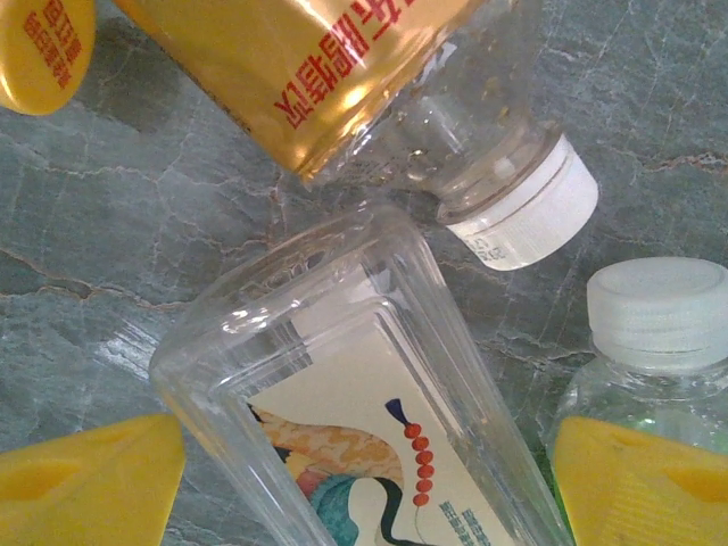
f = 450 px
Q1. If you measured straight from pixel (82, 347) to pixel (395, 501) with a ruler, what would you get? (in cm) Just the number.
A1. 10.1

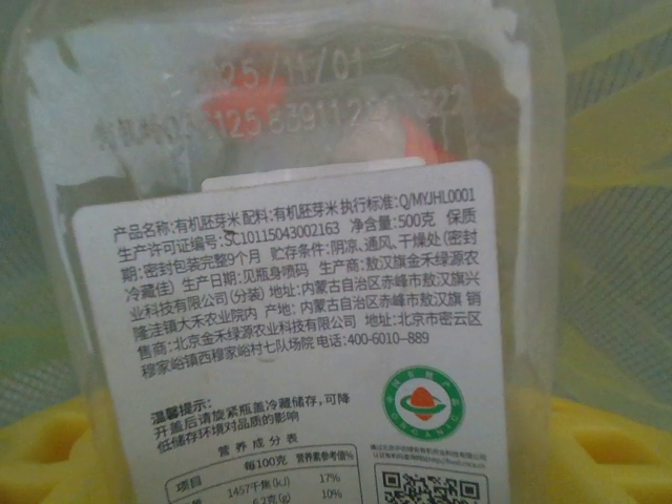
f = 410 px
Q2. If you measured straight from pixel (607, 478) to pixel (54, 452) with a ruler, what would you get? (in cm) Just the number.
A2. 8.1

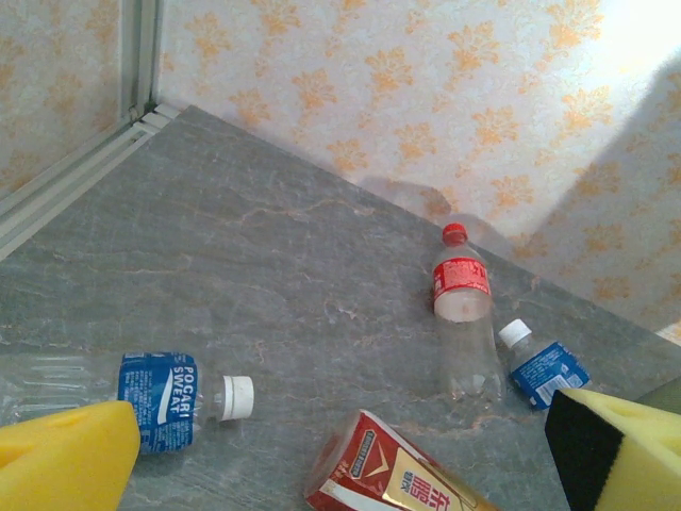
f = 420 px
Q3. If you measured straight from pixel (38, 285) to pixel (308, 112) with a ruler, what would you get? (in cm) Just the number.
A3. 35.7

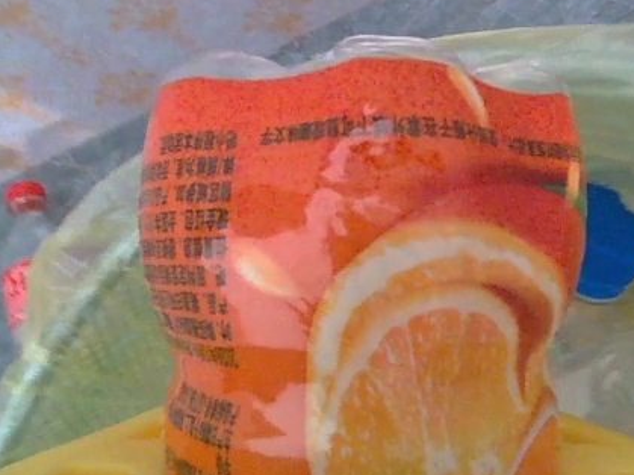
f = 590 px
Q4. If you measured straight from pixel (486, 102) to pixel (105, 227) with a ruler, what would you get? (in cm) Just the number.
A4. 10.3

